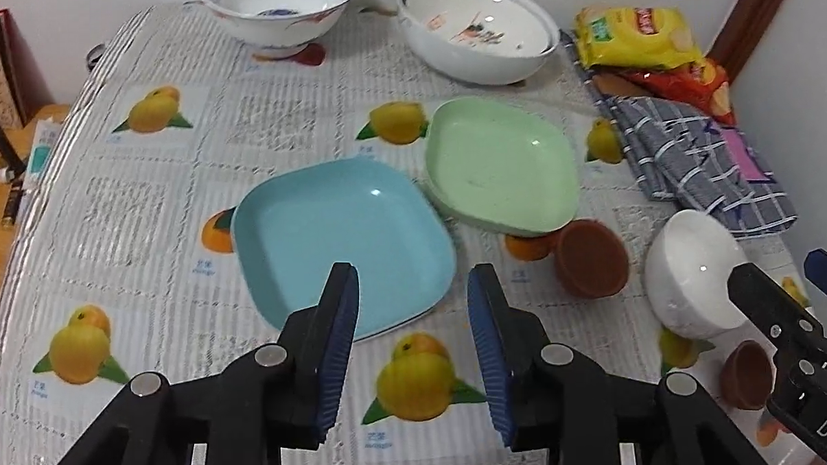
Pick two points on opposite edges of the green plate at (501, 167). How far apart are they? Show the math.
True size ~ 14.5 cm
Opposite edges: (426, 149), (578, 185)
Apparent size = sqrt((578 - 426)**2 + (185 - 149)**2) = 156 px
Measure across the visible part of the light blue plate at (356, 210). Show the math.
True size ~ 14.3 cm
Opposite edges: (245, 278), (440, 221)
Apparent size = sqrt((440 - 245)**2 + (278 - 221)**2) = 203 px
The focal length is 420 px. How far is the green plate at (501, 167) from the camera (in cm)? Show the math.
Depth = focal length * true size / apparent size = 420 * 14.5 / 156 = 39.0 cm
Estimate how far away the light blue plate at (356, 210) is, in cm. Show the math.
Depth = focal length * true size / apparent size = 420 * 14.3 / 203 = 29.6 cm
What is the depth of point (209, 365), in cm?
23.4
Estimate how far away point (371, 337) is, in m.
0.270
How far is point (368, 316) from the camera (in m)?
0.273
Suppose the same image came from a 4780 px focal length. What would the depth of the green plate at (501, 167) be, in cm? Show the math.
Depth = focal length * true size / apparent size = 4780 * 14.5 / 156 = 444.3 cm
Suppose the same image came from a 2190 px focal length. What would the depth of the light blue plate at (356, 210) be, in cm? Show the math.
Depth = focal length * true size / apparent size = 2190 * 14.3 / 203 = 154.3 cm
